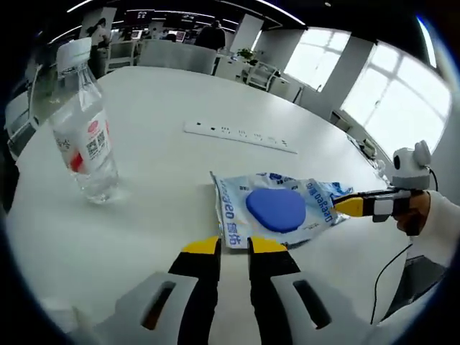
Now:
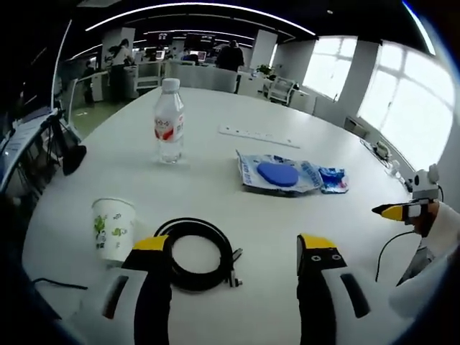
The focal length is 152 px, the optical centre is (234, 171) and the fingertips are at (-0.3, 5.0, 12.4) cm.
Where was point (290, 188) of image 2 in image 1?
[298, 235]
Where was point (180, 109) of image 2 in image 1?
[87, 109]
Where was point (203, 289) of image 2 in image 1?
out of view
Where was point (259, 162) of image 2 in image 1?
[249, 188]
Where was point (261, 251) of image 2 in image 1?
out of view
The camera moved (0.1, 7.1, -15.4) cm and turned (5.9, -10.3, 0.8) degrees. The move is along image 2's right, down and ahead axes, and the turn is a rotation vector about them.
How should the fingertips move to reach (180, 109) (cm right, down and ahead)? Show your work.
In image 1: (87, 109)
Lens distortion: too large to triangulate
Depth ≈ 24.2 cm
Right of the camera ≈ -9.7 cm
Down from the camera ≈ -10.9 cm
From the fingertips = (right, down, depth) - fingertips = (-9.7, -10.9, 24.2) - (-0.3, 5.0, 12.4) = (-9.4, -15.9, 11.8) cm
Between the fingers? no
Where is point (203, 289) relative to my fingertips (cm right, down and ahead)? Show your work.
In image 1: out of view, so can't triangulate
Depth ≈ 13.7 cm
Right of the camera ≈ -3.8 cm
Down from the camera ≈ 14.0 cm
From the fingertips = (right, down, depth) - fingertips = (-3.8, 14.0, 13.7) - (-0.3, 5.0, 12.4) = (-3.5, 9.0, 1.3) cm
Between the fingers? no
